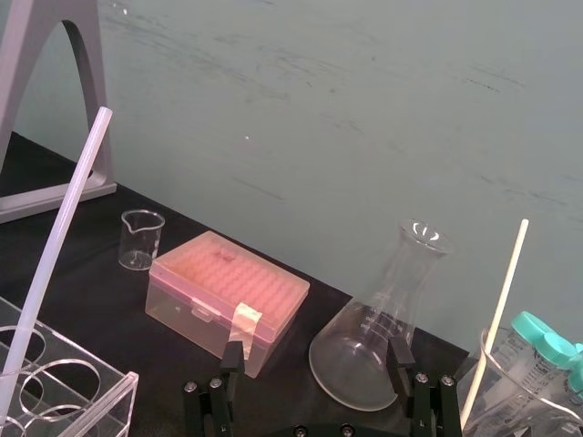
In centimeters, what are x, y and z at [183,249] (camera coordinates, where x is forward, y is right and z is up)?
(31.3, -9.7, -2.2)

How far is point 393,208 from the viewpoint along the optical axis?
64.8cm

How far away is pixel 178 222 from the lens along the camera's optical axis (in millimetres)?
456

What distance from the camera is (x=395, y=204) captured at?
0.645 metres

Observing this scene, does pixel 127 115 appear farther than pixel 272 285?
Yes

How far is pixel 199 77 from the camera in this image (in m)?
0.687

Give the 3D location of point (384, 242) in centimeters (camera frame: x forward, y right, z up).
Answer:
(67.4, 16.8, -3.4)

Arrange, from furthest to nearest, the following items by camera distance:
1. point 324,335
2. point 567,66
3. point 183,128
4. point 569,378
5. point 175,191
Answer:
point 175,191 → point 183,128 → point 567,66 → point 324,335 → point 569,378

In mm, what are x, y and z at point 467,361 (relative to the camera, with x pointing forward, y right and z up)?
(281, 136, -109)

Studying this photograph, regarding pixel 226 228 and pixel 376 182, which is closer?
pixel 376 182

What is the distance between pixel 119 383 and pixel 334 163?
536mm

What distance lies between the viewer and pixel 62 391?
0.215 m

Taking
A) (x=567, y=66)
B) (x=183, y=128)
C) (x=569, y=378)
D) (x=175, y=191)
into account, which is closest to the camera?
(x=569, y=378)

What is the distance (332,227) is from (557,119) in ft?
1.291

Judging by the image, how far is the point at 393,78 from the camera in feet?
1.906

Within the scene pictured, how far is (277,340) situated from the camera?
30.0 centimetres

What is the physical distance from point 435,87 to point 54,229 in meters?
0.561

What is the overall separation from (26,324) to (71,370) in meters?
0.090

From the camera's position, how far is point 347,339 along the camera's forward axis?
0.921 ft

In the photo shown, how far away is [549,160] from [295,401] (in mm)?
533

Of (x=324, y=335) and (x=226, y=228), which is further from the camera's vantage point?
(x=226, y=228)

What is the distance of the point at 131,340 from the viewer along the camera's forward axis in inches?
11.11

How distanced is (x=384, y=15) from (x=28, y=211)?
21.75 inches
